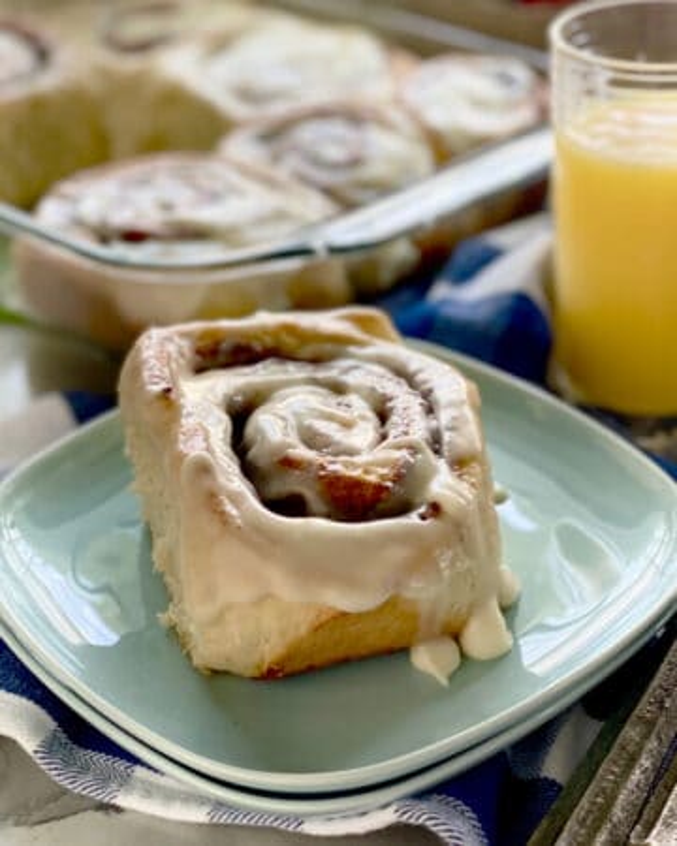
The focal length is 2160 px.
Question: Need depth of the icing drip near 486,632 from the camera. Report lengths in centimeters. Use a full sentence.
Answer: The icing drip near 486,632 lies at roughly 47.9cm from the camera.

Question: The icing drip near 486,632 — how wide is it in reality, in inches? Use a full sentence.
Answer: The width of the icing drip near 486,632 is 0.4in.

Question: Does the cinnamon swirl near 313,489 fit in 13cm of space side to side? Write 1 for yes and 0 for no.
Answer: 1

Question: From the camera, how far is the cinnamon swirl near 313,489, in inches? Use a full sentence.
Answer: The estimated depth of the cinnamon swirl near 313,489 from the camera is 18.7in.

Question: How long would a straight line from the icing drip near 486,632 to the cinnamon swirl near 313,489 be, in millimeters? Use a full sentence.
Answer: A straight line from the icing drip near 486,632 to the cinnamon swirl near 313,489 would be 50mm long.

